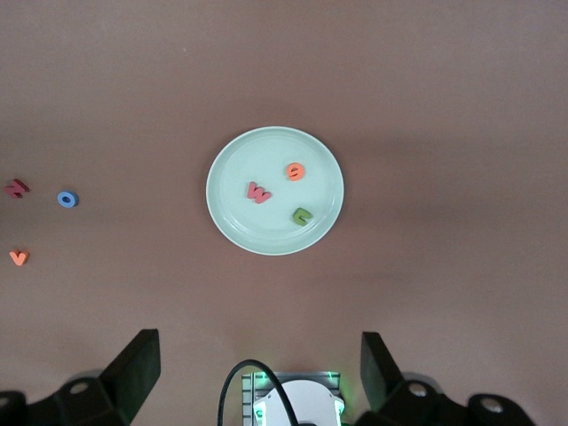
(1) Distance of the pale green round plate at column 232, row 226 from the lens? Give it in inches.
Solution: 20.8 inches
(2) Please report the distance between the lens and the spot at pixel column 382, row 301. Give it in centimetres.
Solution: 61.5 centimetres
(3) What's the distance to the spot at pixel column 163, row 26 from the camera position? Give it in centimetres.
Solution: 42.6 centimetres
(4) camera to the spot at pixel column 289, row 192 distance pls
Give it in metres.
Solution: 0.518 metres
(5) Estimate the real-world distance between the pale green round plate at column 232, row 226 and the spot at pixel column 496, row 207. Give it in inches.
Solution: 16.6 inches
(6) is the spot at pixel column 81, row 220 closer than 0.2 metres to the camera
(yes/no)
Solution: no
